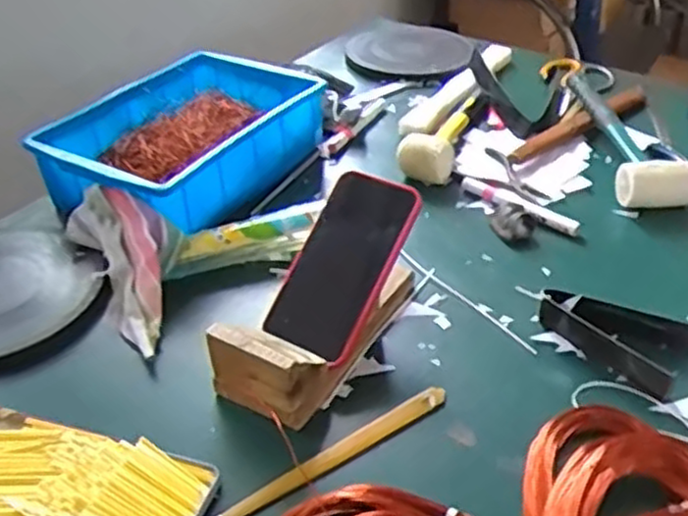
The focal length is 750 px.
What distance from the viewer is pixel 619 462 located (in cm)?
50.7

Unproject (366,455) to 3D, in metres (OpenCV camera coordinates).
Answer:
(0.017, 0.146, 0.551)

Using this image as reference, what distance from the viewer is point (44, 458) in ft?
1.751

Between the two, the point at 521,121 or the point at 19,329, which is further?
the point at 521,121

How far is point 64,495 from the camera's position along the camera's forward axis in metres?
0.507

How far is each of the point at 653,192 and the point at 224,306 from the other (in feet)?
1.495

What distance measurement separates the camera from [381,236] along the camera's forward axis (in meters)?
0.631

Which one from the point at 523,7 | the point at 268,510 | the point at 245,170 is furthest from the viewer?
the point at 523,7

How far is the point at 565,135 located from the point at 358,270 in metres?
0.403

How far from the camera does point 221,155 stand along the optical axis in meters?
0.744

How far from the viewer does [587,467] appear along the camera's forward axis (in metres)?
0.510

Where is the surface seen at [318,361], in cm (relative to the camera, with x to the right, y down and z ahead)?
(-2.0, 8.0, 57.7)

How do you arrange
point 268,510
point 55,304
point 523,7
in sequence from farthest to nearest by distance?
point 523,7 → point 55,304 → point 268,510

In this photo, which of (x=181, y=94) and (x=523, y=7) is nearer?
(x=181, y=94)

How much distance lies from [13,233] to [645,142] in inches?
28.23

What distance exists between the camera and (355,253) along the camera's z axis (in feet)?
2.067

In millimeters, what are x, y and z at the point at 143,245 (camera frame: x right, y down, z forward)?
(-180, -11, 677)

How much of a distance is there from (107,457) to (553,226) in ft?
1.577

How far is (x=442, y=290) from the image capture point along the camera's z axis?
0.696 m

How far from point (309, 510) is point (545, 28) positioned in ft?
5.030

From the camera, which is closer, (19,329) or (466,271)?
(19,329)

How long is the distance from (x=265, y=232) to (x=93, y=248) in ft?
0.532

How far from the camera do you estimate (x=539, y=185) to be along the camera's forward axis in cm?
83.7
